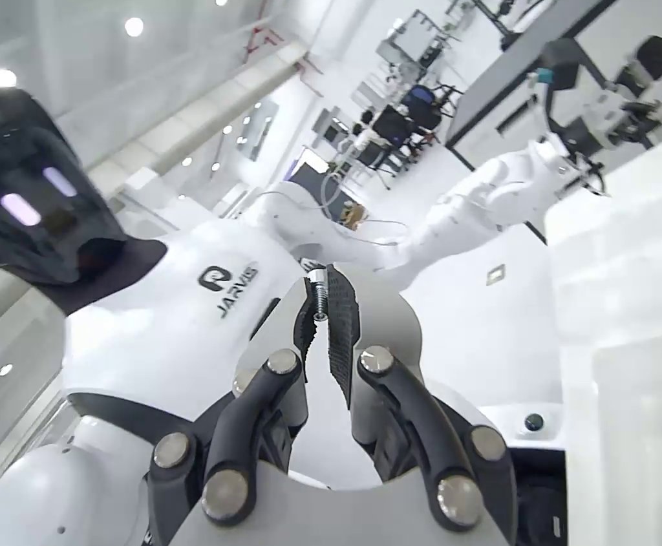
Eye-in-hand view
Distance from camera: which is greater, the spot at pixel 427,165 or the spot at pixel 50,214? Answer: the spot at pixel 427,165
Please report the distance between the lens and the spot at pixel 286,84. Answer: 672cm
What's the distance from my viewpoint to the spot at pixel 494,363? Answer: 135cm
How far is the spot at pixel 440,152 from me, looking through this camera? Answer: 359cm
